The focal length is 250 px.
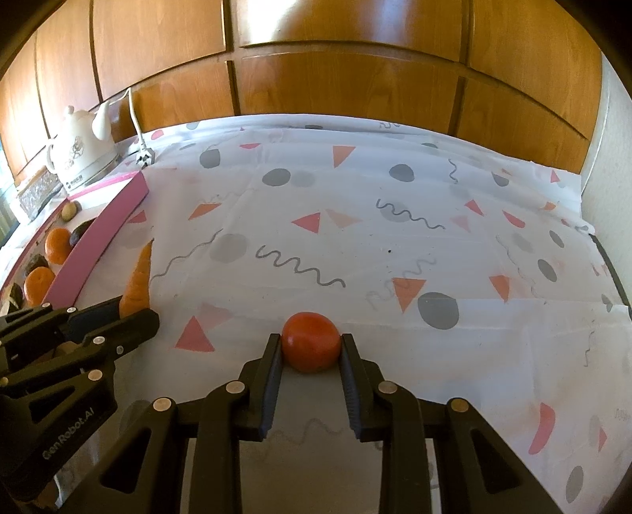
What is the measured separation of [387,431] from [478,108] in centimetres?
47.5

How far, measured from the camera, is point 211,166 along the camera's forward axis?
27.2 cm

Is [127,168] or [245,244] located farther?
[127,168]

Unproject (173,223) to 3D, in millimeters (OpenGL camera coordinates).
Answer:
(-132, 34, -200)

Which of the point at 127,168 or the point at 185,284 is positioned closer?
the point at 185,284

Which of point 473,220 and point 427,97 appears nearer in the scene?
point 473,220

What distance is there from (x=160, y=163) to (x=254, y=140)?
142mm

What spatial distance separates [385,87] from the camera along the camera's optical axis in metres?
0.319

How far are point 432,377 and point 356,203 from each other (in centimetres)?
16.1

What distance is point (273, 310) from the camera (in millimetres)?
141

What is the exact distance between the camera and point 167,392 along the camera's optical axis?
0.097 metres

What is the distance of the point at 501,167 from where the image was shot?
31.2cm

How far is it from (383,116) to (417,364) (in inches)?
15.20

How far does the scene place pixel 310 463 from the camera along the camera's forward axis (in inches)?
3.14

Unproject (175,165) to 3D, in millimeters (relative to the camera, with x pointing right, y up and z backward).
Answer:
(-186, 127, -273)

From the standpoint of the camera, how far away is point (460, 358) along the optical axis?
0.379 ft

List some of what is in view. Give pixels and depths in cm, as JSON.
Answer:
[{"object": "red tomato", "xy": [311, 341], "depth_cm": 10.5}, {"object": "carrot", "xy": [139, 283], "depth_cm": 11.8}]

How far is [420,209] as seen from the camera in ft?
0.711
